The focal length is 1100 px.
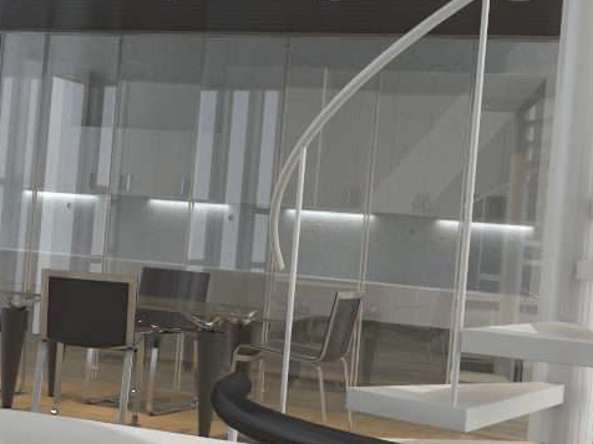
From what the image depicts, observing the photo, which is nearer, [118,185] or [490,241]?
[490,241]

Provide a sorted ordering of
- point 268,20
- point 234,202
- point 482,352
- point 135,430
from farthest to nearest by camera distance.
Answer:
point 234,202 → point 268,20 → point 482,352 → point 135,430

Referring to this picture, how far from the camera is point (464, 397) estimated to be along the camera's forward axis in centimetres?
305

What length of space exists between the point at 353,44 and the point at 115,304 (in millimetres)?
2954

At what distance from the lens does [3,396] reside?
6.74 metres

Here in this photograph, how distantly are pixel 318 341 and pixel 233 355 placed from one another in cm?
160

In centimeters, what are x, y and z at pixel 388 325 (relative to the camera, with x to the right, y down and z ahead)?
(64, 73, 788)

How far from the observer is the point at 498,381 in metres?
7.67

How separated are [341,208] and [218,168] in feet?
3.22

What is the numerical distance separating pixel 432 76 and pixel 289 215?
140 cm

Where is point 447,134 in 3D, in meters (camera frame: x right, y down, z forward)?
(1.04, -0.60, 7.80)

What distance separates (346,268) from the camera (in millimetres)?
7973

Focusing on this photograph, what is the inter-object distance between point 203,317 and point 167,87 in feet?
5.80

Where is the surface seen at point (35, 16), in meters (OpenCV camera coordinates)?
(-1.93, -1.53, 8.05)

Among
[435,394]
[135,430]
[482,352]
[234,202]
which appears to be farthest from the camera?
[234,202]

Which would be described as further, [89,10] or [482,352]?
[89,10]

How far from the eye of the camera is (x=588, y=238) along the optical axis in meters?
3.63

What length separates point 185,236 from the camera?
8293 millimetres

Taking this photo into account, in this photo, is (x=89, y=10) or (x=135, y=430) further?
(x=89, y=10)

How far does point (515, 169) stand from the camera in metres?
7.70

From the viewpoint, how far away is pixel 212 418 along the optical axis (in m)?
7.12

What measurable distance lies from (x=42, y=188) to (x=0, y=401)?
7.10 feet

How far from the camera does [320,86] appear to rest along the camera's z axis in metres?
8.05
